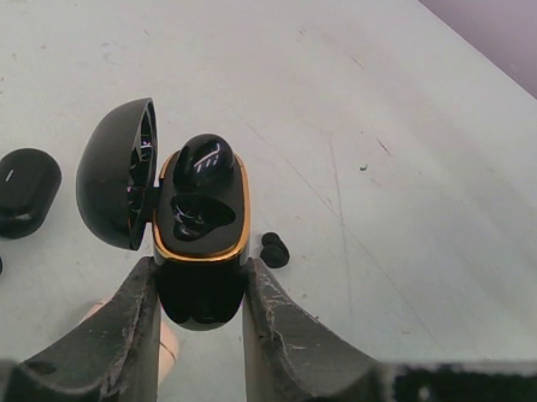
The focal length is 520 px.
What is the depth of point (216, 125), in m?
0.438
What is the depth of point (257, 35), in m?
0.557
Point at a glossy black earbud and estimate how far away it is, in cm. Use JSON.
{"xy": [206, 161], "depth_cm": 13.3}
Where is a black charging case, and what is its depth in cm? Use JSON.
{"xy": [18, 194], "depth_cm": 30.5}
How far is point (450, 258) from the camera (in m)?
0.418
